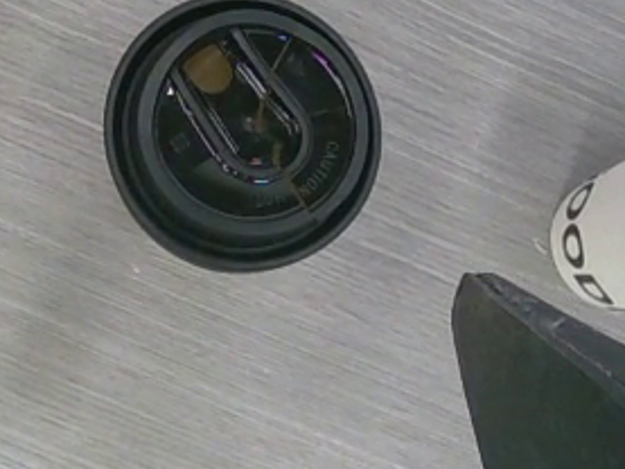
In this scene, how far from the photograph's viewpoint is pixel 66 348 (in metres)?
0.362

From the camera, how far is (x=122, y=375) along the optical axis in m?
0.367

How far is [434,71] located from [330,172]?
0.164 metres

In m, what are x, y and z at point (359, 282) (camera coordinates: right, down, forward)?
(0.020, 0.021, 0.397)

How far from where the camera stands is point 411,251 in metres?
0.404

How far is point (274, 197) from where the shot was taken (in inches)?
10.48

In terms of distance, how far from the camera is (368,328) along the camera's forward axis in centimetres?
39.6

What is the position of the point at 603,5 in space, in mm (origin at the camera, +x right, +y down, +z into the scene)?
(141, -112, 441)

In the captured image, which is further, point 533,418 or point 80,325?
point 80,325

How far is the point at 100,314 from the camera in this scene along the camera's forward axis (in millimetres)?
367

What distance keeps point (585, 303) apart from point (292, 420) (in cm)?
14.7

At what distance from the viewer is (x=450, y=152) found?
0.414m

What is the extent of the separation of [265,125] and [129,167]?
43mm

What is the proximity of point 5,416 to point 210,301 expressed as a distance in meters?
0.097

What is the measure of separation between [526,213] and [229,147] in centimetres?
19.9

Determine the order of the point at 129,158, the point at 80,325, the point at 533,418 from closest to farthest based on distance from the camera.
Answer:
the point at 533,418, the point at 129,158, the point at 80,325

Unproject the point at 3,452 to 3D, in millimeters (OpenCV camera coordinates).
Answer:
(-126, 89, 352)

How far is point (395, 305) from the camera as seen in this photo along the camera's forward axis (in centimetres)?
40.0

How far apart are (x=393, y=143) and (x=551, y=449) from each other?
303 millimetres

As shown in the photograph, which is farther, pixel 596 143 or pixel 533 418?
pixel 596 143

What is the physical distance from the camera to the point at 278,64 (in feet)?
0.887

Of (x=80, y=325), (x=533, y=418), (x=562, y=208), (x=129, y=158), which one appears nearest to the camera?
(x=533, y=418)
